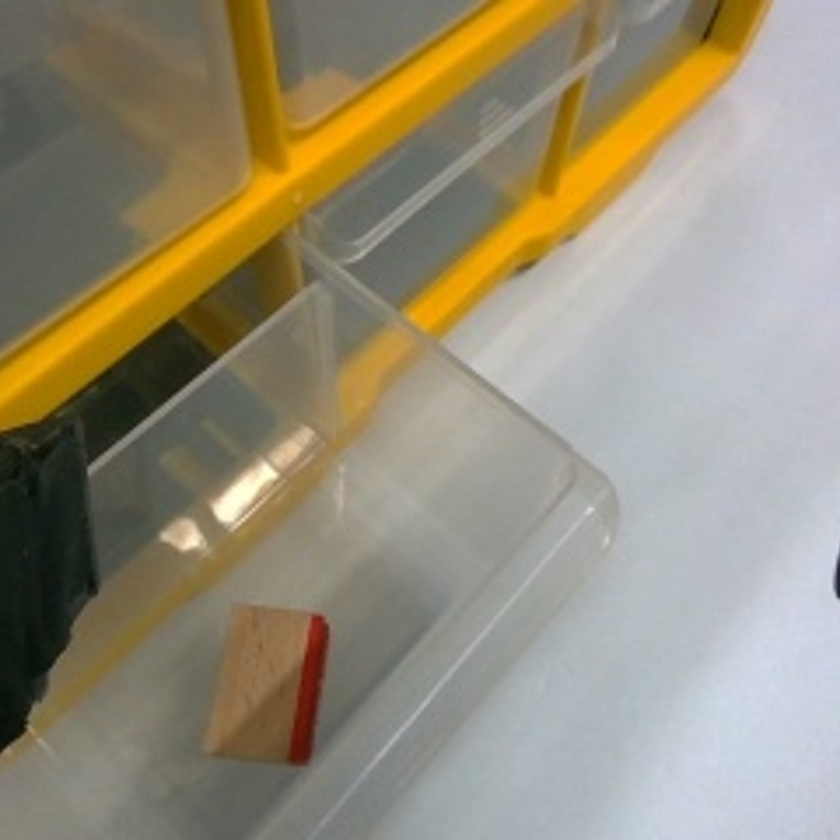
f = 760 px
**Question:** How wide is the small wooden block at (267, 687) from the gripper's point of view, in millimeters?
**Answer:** 25 mm

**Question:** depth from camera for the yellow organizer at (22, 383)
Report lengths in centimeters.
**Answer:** I'd say 12.8 cm.

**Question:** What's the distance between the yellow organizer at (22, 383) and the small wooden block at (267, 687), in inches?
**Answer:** Best guess: 3.7 in.

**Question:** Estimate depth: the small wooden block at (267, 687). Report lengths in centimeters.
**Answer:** Its depth is about 18.1 cm.

